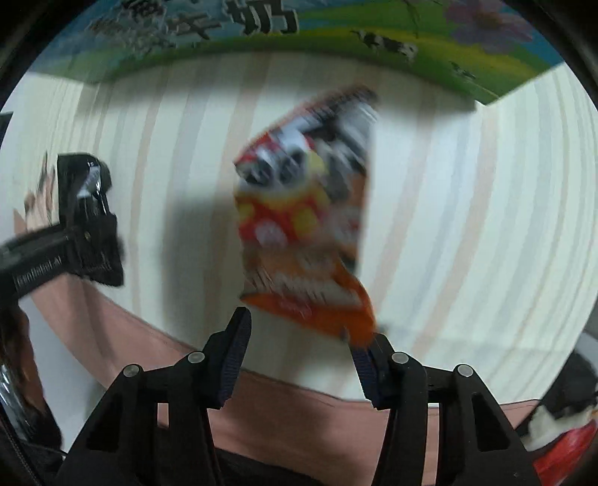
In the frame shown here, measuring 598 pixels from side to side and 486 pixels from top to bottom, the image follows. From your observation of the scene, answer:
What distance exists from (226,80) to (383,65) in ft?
0.231

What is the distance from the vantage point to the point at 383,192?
0.284 ft

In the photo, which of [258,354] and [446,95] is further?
[258,354]

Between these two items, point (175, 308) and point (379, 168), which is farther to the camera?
point (175, 308)

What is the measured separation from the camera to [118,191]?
0.350ft

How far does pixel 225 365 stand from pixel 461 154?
0.416 feet

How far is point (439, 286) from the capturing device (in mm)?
91

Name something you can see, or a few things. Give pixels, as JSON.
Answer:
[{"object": "orange panda packet", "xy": [307, 232]}]

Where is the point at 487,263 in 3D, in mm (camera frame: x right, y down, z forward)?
(92, 5, 83)

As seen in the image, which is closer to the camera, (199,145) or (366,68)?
(366,68)

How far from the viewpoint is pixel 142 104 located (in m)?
0.089

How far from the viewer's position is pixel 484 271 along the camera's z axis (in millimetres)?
84

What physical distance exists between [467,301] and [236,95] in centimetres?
14.7

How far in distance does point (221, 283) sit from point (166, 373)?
0.053 metres

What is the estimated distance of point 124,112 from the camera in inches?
3.60

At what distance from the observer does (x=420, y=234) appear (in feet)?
0.285

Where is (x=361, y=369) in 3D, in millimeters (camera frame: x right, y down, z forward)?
(26, 46, 82)

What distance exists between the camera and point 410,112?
74 mm
